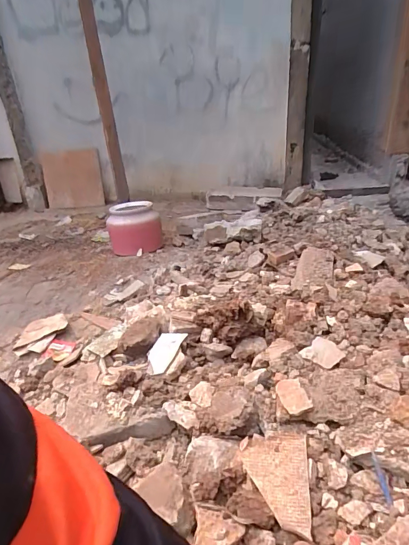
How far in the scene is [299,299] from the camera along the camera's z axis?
1.054m

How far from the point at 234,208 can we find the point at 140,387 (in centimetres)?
186.6

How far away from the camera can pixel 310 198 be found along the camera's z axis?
2.676 m

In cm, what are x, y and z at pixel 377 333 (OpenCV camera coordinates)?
(45.6, 16.1, 98.2)

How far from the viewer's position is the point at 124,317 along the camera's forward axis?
4.597ft

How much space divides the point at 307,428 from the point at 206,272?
2.890 ft

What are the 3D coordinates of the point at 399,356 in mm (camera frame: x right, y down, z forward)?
(456, 197, 869)

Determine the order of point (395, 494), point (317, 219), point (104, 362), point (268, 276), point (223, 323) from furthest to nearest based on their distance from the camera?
1. point (317, 219)
2. point (268, 276)
3. point (104, 362)
4. point (223, 323)
5. point (395, 494)

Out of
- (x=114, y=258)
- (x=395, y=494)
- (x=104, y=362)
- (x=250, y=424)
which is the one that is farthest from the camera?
(x=114, y=258)

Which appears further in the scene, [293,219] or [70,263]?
[70,263]

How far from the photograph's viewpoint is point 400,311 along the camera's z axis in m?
1.046

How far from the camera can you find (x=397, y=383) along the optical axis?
78.6 centimetres

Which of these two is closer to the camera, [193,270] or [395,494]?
[395,494]

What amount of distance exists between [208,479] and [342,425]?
0.967 ft

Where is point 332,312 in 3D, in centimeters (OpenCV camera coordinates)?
(35.3, 11.0, 103.0)

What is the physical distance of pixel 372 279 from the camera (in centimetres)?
128.5

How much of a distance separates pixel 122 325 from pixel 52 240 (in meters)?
1.377

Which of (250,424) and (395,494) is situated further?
(250,424)

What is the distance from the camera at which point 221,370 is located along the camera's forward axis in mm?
1016

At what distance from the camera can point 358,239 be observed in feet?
5.264

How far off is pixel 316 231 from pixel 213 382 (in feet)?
3.012

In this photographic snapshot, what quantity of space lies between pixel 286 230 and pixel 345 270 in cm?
48.4

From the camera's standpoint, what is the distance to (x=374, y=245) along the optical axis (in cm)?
157.5
